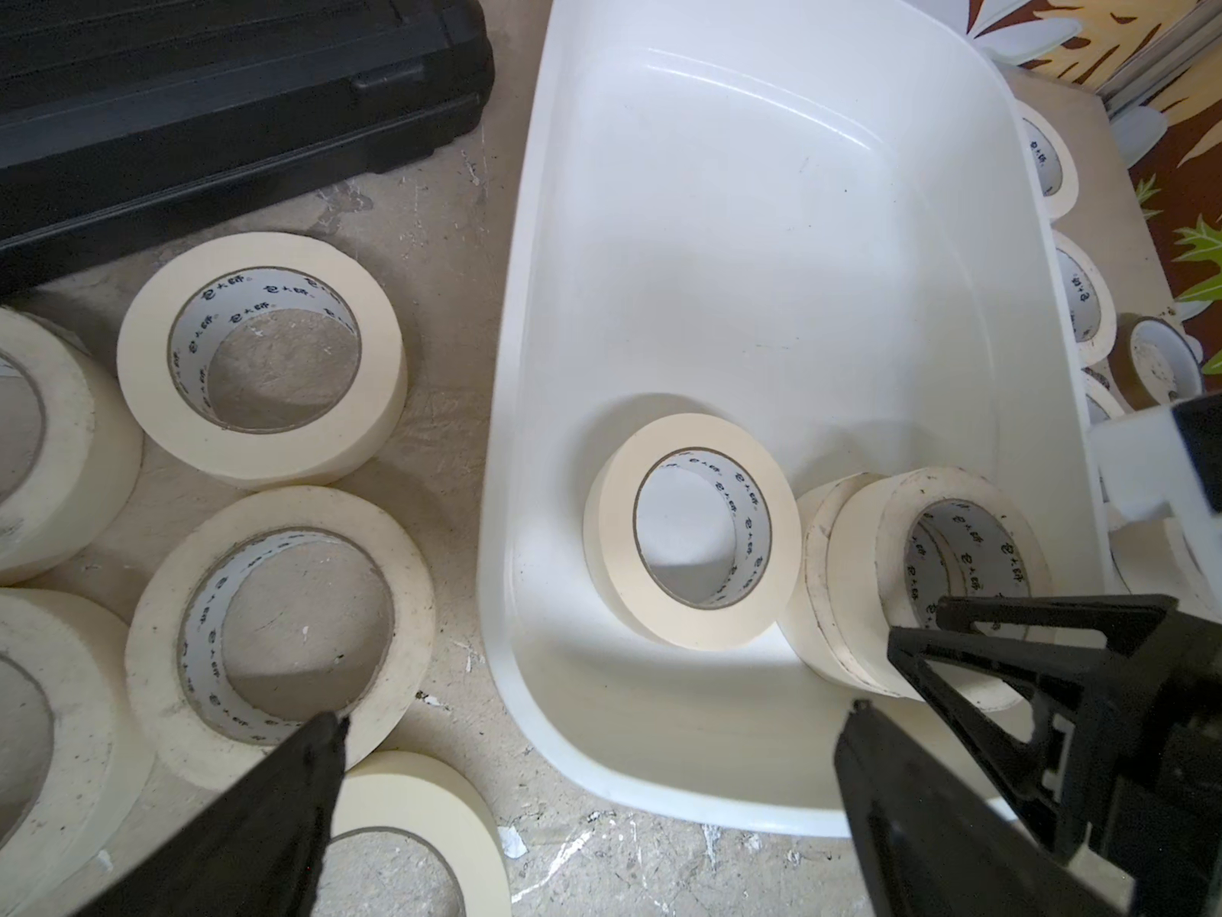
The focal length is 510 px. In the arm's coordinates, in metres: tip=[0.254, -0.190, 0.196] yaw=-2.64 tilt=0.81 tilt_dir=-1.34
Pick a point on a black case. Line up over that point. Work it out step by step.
Black case: at (113, 105)
Spot straight below the gripper: (531, 685)
Gap right in the image ≈ -0.177 m
Gap up in the image ≈ 0.211 m
Image right, in the arm's axes = (cos(yaw), sin(yaw)) = (cos(-2.64), sin(-2.64)) = (-0.877, -0.481)
Image up, in the arm's axes = (-sin(yaw), cos(yaw)) = (0.481, -0.877)
Move = gap right × image right + gap up × image up = -0.177 × (-0.877, -0.481) + 0.211 × (0.481, -0.877) = (0.257, -0.100) m
New position = tip + move = (0.254, -0.190) + (0.257, -0.100) = (0.511, -0.290) m
Length of the move = √(0.257² + (-0.100)²) = 0.276 m
Lined up before the move (within 0.02 m)? 0.276 ≥ 0.02, so no
